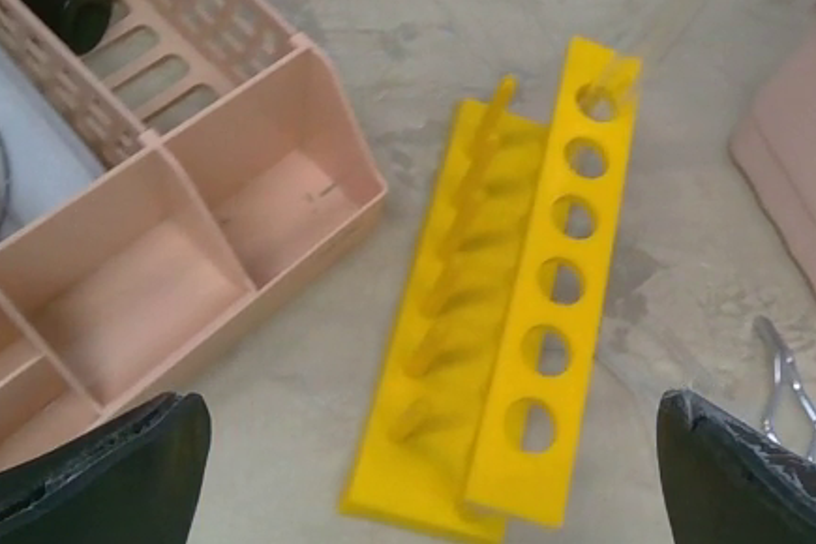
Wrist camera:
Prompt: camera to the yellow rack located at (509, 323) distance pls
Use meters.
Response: It's 0.324 m away.

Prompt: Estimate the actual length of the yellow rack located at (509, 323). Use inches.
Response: It comes to about 9.5 in.

